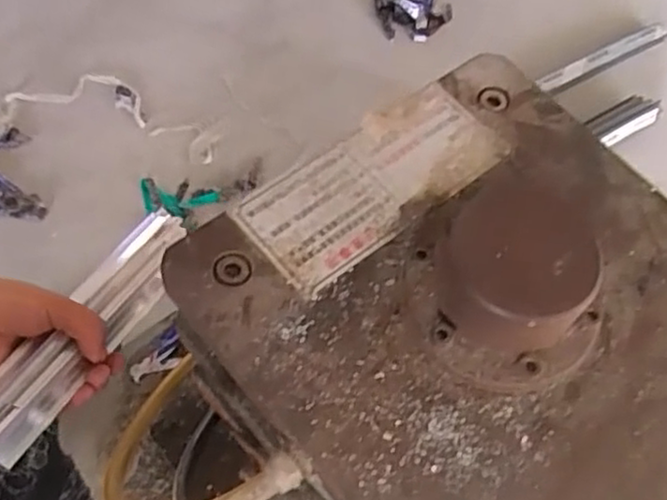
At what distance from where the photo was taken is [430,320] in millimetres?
295

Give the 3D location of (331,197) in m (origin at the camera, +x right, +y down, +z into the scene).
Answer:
(-0.001, -0.025, 0.336)

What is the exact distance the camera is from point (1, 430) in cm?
44.6

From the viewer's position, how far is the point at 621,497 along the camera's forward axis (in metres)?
0.274

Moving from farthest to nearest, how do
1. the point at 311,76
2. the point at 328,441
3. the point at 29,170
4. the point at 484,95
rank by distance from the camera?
1. the point at 311,76
2. the point at 29,170
3. the point at 484,95
4. the point at 328,441

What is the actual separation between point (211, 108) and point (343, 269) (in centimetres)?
167.4

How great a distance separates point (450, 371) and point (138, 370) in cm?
34.5

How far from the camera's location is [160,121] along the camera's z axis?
1.894 metres

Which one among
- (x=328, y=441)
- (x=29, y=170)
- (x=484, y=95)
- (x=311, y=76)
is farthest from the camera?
(x=311, y=76)

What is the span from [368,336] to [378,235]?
0.052 metres

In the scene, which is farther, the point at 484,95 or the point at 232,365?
the point at 484,95

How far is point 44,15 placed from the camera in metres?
2.134

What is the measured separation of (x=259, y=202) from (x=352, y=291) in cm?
6.3

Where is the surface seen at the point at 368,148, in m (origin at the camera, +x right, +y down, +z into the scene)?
(0.018, -0.050, 0.354)

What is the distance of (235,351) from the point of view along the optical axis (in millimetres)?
293

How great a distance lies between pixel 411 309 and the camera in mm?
301

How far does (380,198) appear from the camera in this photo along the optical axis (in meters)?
0.338

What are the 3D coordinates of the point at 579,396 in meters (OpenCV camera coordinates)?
(0.106, 0.064, 0.294)

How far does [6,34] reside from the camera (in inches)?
81.31

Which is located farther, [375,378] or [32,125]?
[32,125]

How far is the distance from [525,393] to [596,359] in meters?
0.039

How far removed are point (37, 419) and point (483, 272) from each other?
34.9 centimetres

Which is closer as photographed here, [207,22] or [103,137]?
[103,137]
